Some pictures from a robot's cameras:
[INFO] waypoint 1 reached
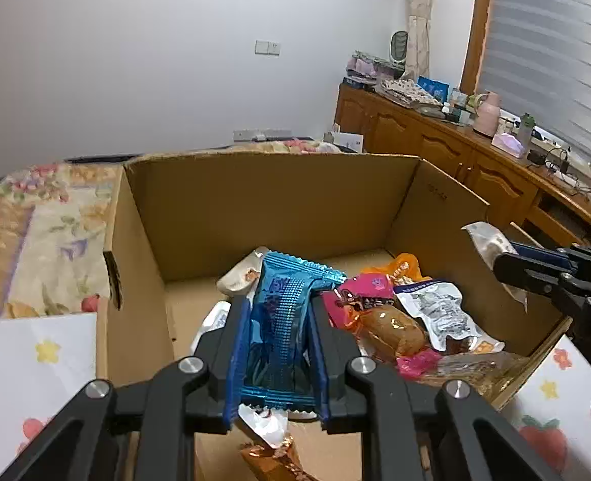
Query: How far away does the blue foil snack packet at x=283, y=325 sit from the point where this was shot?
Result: ~107 mm.
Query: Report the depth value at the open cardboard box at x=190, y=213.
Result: ~250 mm.
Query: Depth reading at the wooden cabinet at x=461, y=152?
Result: ~1322 mm.
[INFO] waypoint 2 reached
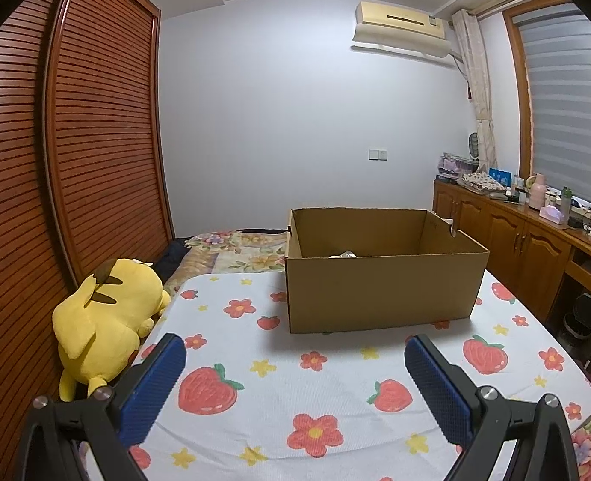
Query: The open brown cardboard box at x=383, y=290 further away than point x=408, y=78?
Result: Nope.
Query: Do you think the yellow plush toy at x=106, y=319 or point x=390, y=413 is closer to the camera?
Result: Point x=390, y=413.
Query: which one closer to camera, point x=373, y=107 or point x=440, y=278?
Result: Point x=440, y=278.
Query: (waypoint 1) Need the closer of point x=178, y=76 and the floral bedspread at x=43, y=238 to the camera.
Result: The floral bedspread at x=43, y=238.
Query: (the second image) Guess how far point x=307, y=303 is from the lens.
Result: ~342 mm.
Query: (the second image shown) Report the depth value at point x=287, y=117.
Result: ~1997 mm.
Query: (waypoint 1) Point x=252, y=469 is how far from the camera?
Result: ~157 mm.
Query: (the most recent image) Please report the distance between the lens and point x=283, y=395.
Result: ~261 mm.
